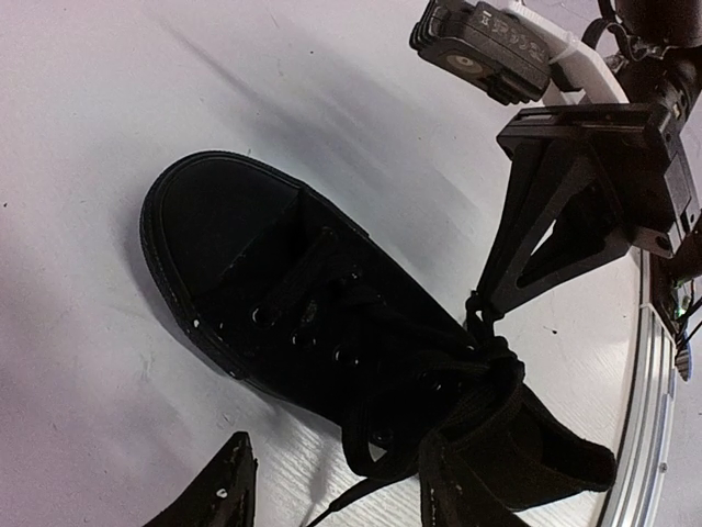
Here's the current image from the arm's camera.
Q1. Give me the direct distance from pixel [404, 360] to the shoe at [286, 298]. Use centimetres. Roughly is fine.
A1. I get 5 cm.

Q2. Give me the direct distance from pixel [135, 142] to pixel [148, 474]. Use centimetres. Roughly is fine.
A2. I get 17 cm.

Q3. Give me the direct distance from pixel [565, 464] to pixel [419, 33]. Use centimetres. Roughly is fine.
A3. I get 21 cm.

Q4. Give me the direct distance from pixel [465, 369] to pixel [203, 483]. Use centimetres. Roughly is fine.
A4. I get 10 cm.

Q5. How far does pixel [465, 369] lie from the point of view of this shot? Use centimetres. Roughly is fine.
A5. About 13 cm.

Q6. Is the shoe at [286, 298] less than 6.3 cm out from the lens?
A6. no

